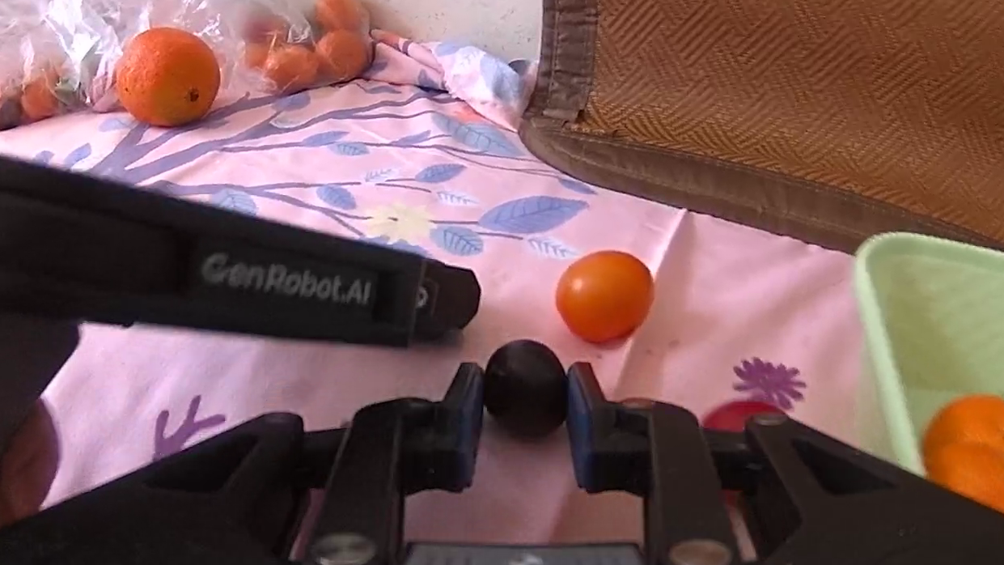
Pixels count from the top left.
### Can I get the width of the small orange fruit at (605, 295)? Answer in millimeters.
~32 millimeters

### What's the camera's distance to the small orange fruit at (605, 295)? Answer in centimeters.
~18.6 centimeters

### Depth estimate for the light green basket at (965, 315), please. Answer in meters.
~0.165 meters

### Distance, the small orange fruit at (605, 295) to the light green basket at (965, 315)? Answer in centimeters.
~12.8 centimeters

